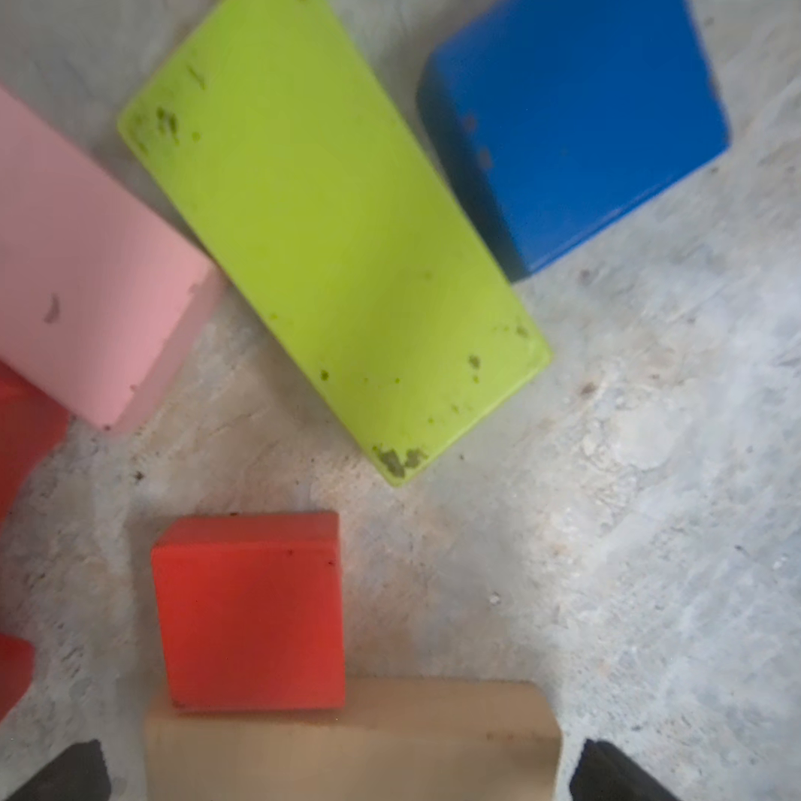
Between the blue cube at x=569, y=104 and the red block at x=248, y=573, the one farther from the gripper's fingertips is the blue cube.
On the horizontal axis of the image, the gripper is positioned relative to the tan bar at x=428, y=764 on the left.
